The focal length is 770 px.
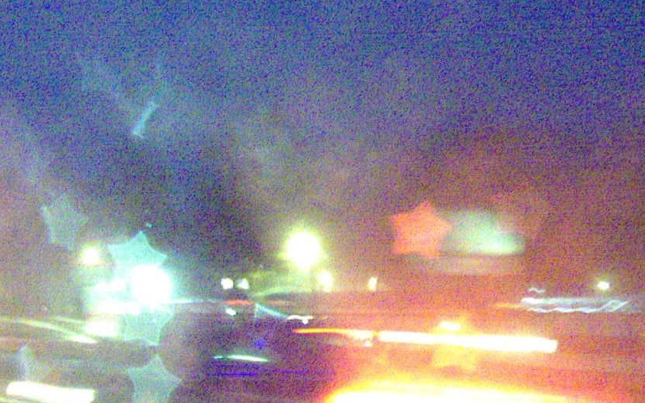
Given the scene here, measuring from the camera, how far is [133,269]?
15.1 meters

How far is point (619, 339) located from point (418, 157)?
812 inches

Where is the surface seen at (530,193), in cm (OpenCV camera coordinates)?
(686, -17, 2780)

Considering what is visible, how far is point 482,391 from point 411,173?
2314 cm

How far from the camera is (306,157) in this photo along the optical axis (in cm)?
4829

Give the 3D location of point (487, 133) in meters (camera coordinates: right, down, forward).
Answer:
(5.26, -2.10, 27.02)

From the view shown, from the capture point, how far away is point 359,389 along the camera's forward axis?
16.5 ft

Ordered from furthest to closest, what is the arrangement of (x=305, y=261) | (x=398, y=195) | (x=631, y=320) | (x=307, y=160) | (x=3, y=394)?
(x=307, y=160) > (x=631, y=320) > (x=305, y=261) > (x=398, y=195) > (x=3, y=394)

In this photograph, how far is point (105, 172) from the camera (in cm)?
6245

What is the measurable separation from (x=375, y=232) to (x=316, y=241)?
761 inches

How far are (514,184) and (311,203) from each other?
22.3 meters

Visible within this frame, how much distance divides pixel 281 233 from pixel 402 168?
6624 mm

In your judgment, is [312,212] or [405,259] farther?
[312,212]

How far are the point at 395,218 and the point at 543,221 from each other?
4987 mm

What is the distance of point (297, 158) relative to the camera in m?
48.4

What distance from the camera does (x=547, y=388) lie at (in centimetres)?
448

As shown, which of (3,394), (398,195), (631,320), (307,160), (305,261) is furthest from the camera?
(307,160)

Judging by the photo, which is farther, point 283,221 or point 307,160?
point 307,160

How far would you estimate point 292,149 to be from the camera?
1926 inches

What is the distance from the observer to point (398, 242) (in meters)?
28.0

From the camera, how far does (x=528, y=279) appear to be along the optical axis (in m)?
26.4

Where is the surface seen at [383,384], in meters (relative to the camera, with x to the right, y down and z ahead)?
(0.38, 1.15, 4.99)

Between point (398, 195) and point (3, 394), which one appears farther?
point (398, 195)
